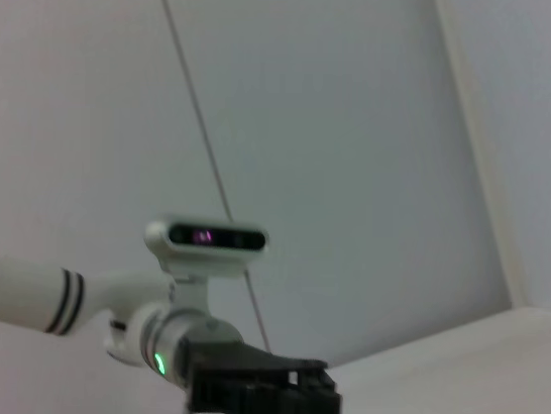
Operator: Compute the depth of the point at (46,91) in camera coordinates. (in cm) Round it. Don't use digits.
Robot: Seventy-six centimetres
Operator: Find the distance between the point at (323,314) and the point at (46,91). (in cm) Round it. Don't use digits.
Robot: Forty-six centimetres
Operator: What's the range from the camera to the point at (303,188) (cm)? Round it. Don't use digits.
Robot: Eighty-four centimetres
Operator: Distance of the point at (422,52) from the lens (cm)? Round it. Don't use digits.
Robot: Eighty-seven centimetres
